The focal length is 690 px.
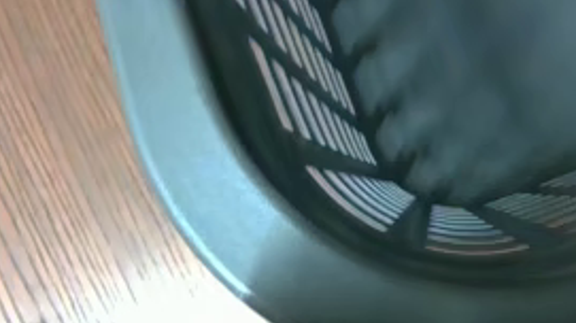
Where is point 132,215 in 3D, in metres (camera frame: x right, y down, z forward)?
(-0.087, 0.032, 0.427)

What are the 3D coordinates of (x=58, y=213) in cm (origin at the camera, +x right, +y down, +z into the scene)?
(-13.0, 3.1, 43.4)

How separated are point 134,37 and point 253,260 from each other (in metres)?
0.06

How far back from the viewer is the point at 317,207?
0.16 metres

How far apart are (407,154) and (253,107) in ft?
0.78

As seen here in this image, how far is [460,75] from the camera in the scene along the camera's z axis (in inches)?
15.49

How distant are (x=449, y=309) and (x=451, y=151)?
254mm

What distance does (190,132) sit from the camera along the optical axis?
15.7 centimetres

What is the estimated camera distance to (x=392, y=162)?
393mm

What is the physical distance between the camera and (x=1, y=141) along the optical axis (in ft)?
1.46

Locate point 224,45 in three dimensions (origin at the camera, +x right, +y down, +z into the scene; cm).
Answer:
(-1.4, -2.7, 16.7)

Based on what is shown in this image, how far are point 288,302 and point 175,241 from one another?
278mm

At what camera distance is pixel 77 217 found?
43.2cm

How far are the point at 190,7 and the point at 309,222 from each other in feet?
0.18

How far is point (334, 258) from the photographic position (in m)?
0.15

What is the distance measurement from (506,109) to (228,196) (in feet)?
0.90

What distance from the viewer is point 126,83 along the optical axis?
15.8 cm

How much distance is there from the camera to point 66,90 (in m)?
0.44
